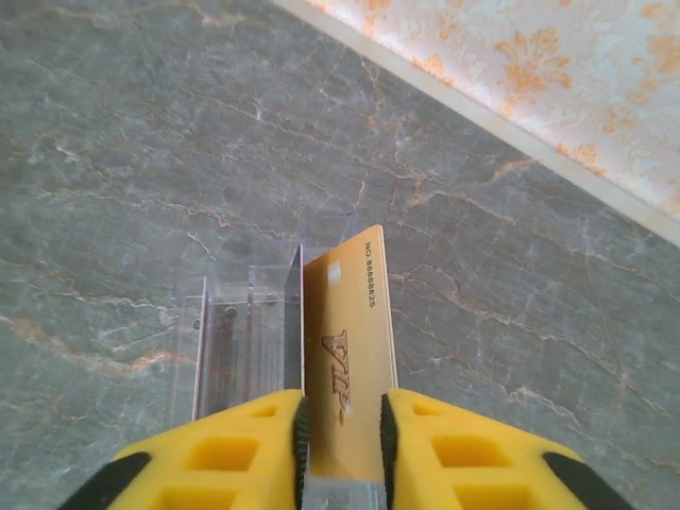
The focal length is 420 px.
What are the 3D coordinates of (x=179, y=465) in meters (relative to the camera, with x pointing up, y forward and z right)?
(-0.032, 0.061, -0.025)

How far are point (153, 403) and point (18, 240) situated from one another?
0.14 metres

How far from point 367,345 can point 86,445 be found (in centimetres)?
17.9

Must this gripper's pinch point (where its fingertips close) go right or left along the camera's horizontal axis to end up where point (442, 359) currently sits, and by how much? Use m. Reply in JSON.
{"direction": "right", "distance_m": 0.058}

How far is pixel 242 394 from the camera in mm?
234

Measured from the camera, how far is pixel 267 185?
29.1 cm

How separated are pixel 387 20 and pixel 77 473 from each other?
1.252 ft

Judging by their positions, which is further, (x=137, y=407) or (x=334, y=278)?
(x=137, y=407)

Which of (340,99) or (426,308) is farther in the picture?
(340,99)

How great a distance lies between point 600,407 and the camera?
0.780 feet

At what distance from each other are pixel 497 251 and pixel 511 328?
0.05 metres

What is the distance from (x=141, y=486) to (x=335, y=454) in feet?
0.32

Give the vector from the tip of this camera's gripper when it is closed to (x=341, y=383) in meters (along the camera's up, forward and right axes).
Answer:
(-0.013, 0.058, -0.001)

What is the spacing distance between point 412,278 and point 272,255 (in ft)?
0.30

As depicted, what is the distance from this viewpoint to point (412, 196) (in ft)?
0.96

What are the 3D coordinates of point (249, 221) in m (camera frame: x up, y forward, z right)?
(0.020, 0.279, -0.064)

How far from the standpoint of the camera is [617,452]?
0.23 m

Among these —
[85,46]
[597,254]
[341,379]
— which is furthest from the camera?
[85,46]

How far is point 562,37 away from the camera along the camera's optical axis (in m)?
0.27

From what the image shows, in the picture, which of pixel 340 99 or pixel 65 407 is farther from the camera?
pixel 340 99

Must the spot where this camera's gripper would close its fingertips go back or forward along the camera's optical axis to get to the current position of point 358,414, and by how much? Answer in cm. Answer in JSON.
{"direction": "forward", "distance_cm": 4.6}

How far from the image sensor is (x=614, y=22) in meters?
0.24

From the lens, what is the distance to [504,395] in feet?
0.78

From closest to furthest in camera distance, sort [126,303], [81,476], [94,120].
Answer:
[81,476] → [126,303] → [94,120]

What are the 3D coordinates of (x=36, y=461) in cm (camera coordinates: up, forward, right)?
(-11.1, 21.7, -16.2)

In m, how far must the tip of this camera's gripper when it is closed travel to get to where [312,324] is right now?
0.08

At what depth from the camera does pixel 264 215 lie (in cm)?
28.1
